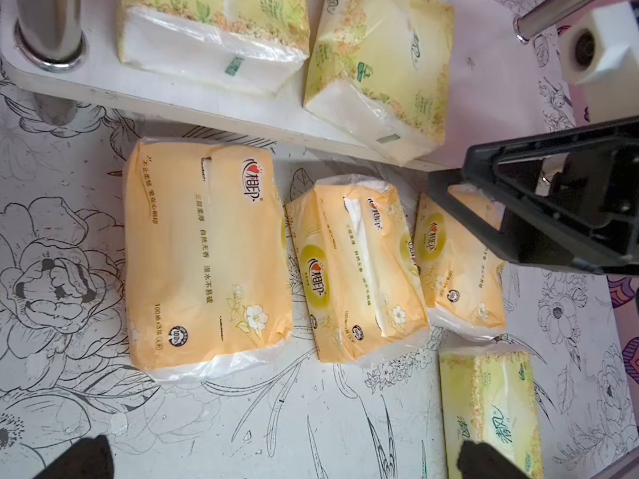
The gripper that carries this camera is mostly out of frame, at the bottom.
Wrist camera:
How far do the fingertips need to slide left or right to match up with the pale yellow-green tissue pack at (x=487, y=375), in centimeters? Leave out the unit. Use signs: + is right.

18.3

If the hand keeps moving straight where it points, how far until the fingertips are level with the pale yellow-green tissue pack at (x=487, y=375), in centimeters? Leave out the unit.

19.3

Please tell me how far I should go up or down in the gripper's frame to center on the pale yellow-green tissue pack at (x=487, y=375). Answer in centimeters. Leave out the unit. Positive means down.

16.2

